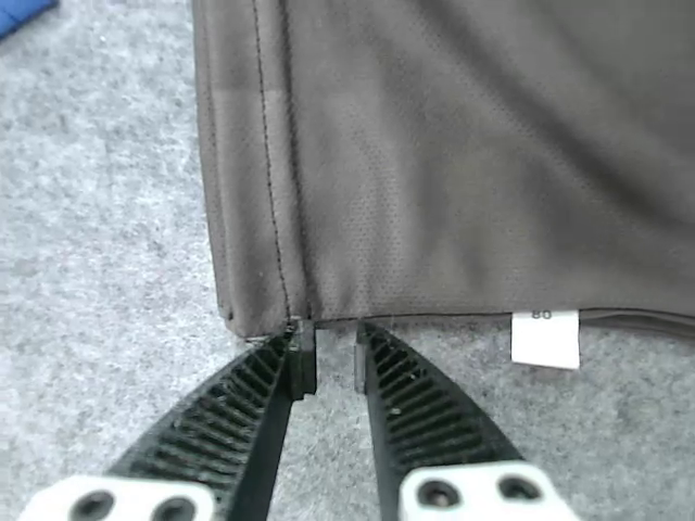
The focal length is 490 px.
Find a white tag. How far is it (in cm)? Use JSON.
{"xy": [544, 335], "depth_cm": 12.9}
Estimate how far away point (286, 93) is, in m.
0.12
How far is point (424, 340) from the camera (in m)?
0.13
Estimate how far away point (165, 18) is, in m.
0.12
